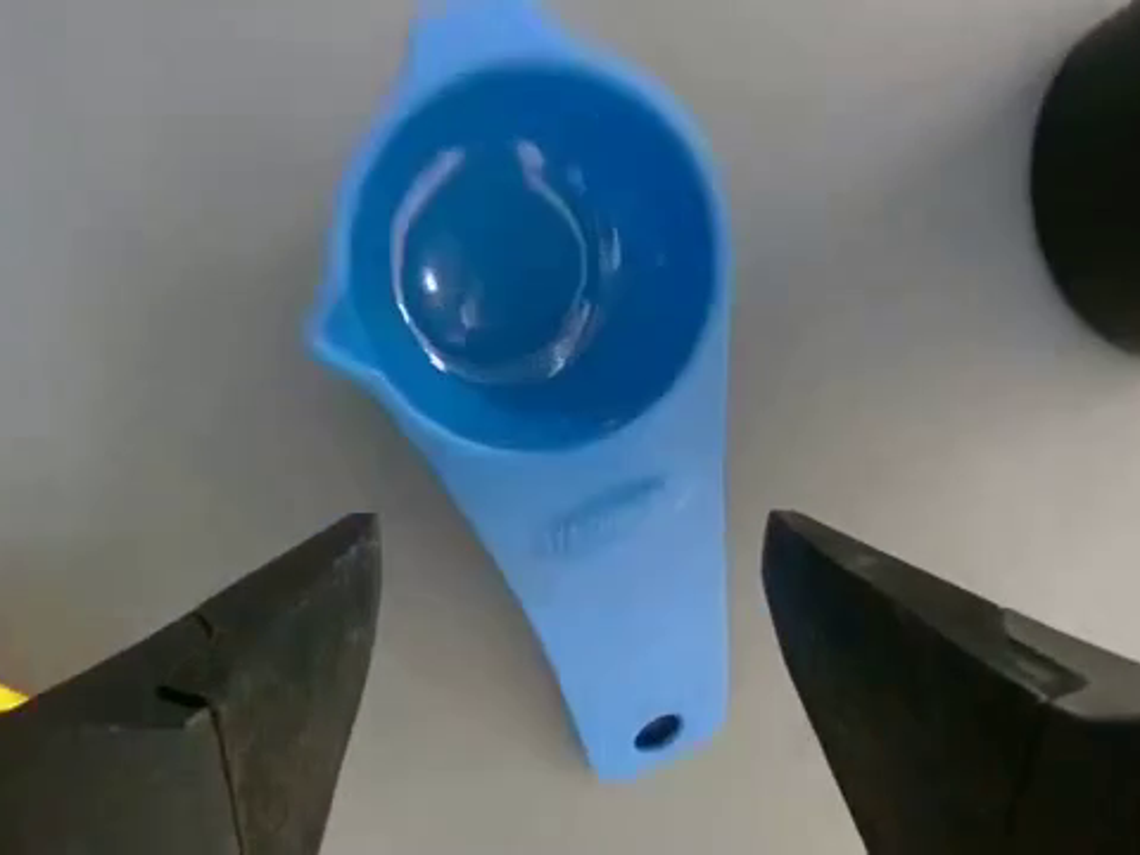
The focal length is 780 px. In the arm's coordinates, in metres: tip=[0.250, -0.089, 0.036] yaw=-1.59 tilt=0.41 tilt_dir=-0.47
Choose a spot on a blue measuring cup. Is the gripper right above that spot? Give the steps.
Blue measuring cup: pixel (528, 312)
Spot straight below the gripper: (567, 540)
Error right in the image ≈ -0.006 m
Error up in the image ≈ 0.037 m
Image right, in the arm's axes = (cos(yaw), sin(yaw)) = (cos(-1.59), sin(-1.59)) = (-0.019, -1.000)
Image up, in the arm's axes = (-sin(yaw), cos(yaw)) = (1.000, -0.019)
Move = error right × image right + error up × image up = -0.006 × (-0.019, -1.000) + 0.037 × (1.000, -0.019) = (0.037, 0.005) m
New position = tip + move = (0.250, -0.089) + (0.037, 0.005) = (0.287, -0.084) m
Length of the move = √(0.037² + 0.005²) = 0.037 m
Lined up (within 0.02 m)? 0.037 ≥ 0.02, so no
